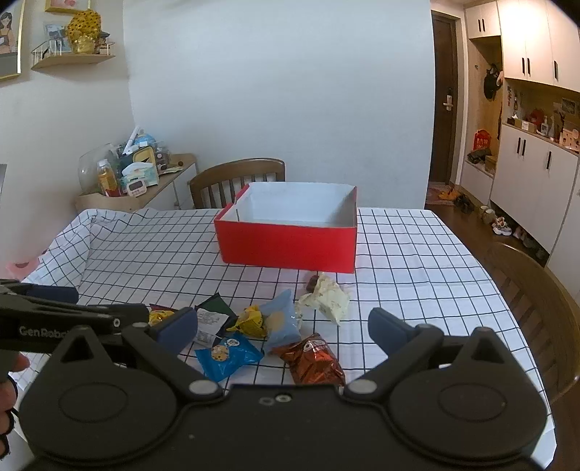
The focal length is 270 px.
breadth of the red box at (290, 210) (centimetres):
27.2
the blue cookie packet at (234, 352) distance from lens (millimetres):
350
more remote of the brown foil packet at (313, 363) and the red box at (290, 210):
red box
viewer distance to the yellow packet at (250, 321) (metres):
0.390
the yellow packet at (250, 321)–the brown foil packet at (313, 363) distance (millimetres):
121
